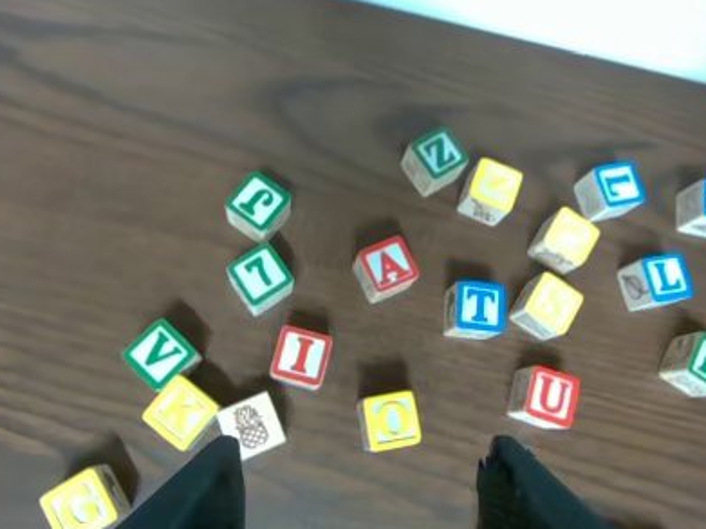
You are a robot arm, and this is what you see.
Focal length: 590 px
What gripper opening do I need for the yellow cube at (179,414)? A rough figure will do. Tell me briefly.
It's about 32 mm across.

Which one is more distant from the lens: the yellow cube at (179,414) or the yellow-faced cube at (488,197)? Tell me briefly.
I'd go with the yellow-faced cube.

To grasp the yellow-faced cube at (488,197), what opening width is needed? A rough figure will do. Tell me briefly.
33 mm wide.

